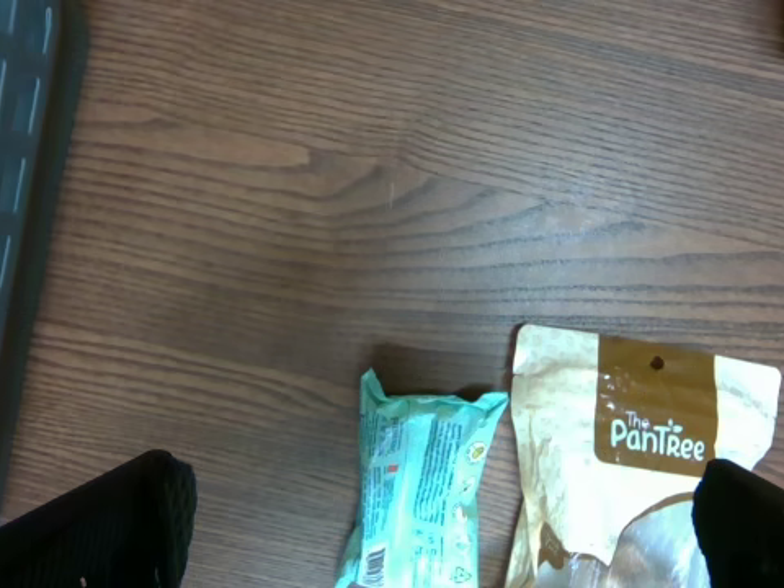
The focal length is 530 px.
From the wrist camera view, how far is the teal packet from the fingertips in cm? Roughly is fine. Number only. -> 18
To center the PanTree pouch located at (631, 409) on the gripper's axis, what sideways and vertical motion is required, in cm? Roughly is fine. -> 10 to the right, then 10 down
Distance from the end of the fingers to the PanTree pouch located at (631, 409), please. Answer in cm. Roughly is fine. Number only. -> 21
